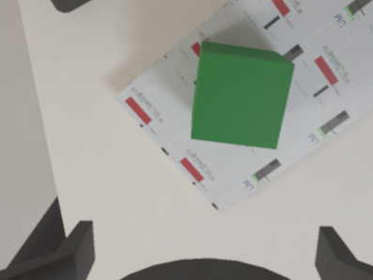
1. Out of the cube seen at x=239, y=95 and the book seen at x=298, y=25, which one is the farther away?
the book
2. Depth-wise, which is further back, pixel x=269, y=125 or pixel x=288, y=146?
pixel x=288, y=146
3. Looking from the camera, how much further away is pixel x=7, y=187 than pixel x=356, y=72?
about 36.5 inches
4. Could you estimate how far pixel x=353, y=191 is from the camera?
about 13.8 inches
5. Estimate how far the book seen at x=298, y=25 lies from pixel x=353, y=191 in the physical scene.
about 6.9 inches
6. distance from camera to pixel x=104, y=74?
about 12.4 inches
7. Depth estimate for pixel x=213, y=35, please.
about 11.1 inches
